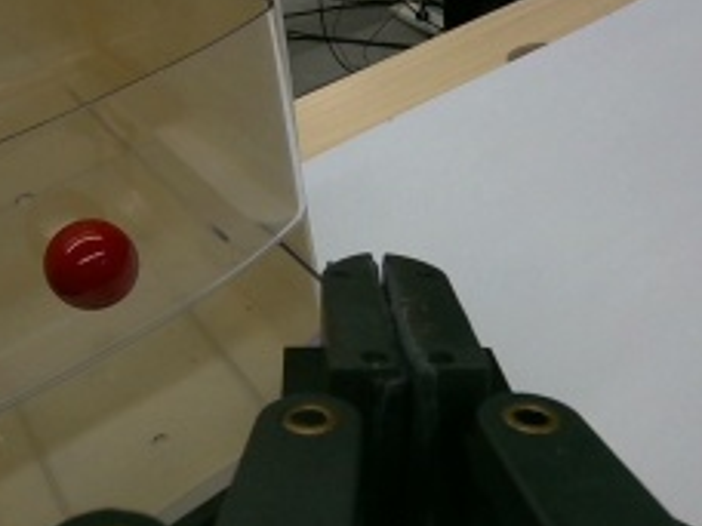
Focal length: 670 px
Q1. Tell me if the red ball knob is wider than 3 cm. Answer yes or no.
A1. no

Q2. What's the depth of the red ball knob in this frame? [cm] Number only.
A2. 12.6

